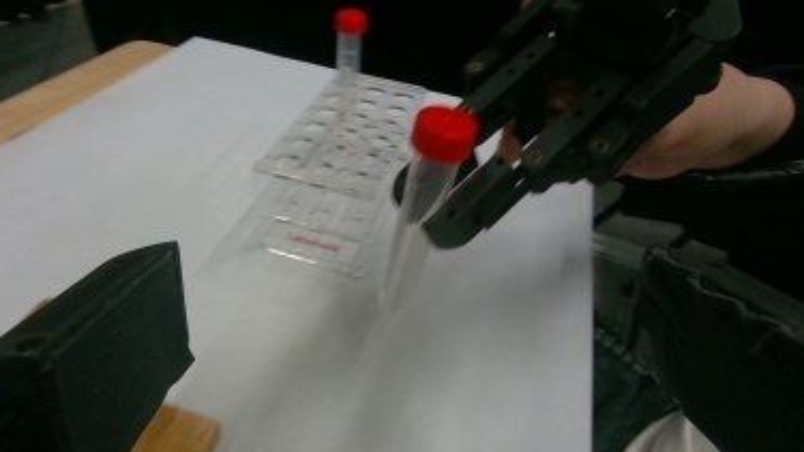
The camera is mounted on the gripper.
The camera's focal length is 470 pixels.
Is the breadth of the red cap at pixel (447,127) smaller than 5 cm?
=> yep
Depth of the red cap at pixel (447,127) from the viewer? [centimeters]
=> about 15.2 cm
